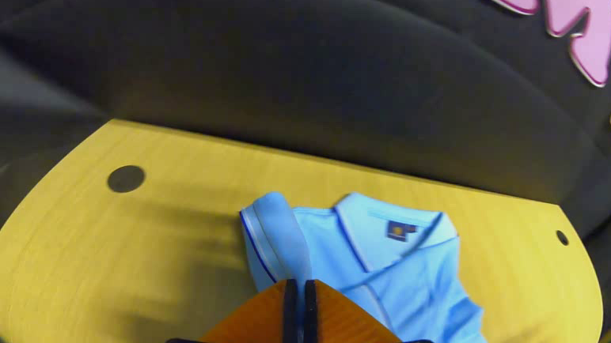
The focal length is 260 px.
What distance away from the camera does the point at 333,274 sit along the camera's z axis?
0.23m

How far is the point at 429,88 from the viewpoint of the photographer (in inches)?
9.47

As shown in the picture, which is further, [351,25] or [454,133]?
[454,133]

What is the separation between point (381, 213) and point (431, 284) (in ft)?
0.39

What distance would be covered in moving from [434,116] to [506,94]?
0.10m

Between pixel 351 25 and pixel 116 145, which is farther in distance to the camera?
pixel 116 145

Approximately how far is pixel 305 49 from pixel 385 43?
80 mm

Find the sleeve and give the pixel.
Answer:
[272, 237]

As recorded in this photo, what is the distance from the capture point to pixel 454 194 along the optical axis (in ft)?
1.18

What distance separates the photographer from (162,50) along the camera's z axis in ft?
0.76

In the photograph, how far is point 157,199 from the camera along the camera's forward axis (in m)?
0.27

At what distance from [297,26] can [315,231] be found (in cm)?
24.1

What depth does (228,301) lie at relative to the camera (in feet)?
0.64

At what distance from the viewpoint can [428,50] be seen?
0.665ft

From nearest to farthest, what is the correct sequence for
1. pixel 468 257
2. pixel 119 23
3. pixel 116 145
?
pixel 119 23
pixel 468 257
pixel 116 145

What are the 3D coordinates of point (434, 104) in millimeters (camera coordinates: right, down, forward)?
(151, -88, 258)

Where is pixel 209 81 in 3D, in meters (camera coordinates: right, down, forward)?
(-0.117, -0.125, 0.275)

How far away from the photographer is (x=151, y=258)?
209mm
